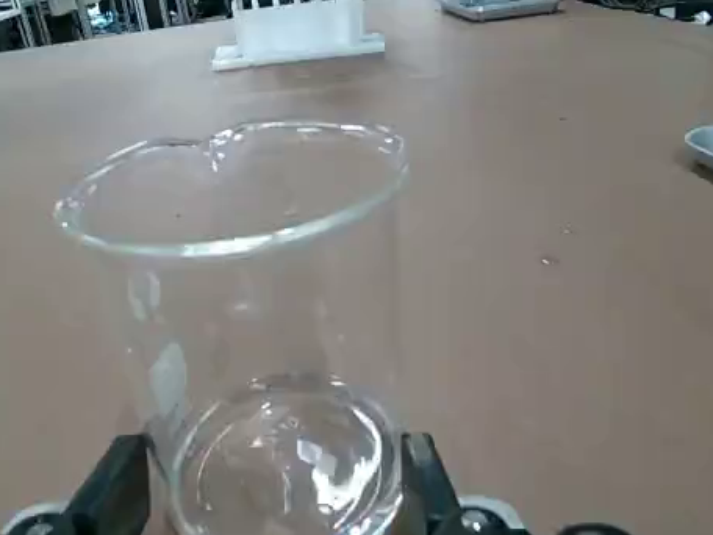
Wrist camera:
Q1. How far are the spot at pixel <407, 258> and the spot at pixel <266, 415> from each other, in inches?
A1. Roughly 5.5 inches

Q2. Which one is more in the foreground, the spot at pixel <505, 359> or the spot at pixel <416, 155>?
A2. The spot at pixel <505, 359>

Q3. which is deeper the spot at pixel <174, 382> or the spot at pixel <440, 523>
A3. The spot at pixel <174, 382>

Q4. distance camera the spot at pixel <266, 415>
[inches]
A4. Roughly 6.7 inches

Q5. Which one's nearer, the spot at pixel <135, 296> or the spot at pixel <407, 258>?
A5. The spot at pixel <135, 296>

